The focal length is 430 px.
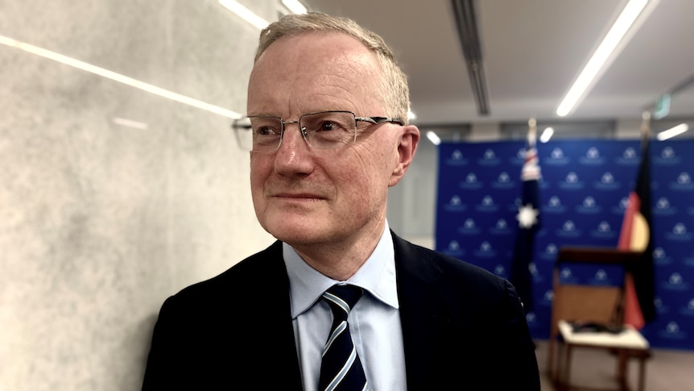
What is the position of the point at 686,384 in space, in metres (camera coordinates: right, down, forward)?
(3.00, 1.67, 3.79)

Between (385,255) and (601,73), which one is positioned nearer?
(385,255)

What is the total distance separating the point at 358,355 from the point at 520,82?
190 inches

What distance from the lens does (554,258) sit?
5023 millimetres

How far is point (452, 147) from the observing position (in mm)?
5457

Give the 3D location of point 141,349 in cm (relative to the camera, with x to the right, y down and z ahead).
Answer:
(-40, 30, 83)

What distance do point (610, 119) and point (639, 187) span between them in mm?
2411

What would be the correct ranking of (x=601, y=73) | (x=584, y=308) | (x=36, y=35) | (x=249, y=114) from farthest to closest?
(x=601, y=73)
(x=584, y=308)
(x=249, y=114)
(x=36, y=35)

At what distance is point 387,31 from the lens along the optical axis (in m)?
3.48

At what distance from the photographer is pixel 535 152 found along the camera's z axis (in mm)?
5031

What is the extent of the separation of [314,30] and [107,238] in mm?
509

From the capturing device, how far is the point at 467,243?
5.27 m

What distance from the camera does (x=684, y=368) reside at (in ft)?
13.8

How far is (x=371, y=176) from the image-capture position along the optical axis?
0.77 m

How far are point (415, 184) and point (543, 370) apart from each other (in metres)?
3.48

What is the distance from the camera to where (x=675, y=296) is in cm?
477

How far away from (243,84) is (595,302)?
3.81m

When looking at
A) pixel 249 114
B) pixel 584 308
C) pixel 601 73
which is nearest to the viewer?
pixel 249 114

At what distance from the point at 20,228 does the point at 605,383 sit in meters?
4.50

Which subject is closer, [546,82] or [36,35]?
[36,35]

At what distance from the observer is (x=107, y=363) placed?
29.6 inches

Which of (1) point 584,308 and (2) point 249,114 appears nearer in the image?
(2) point 249,114

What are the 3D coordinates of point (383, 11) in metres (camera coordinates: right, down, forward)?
(0.26, -1.31, 3.07)
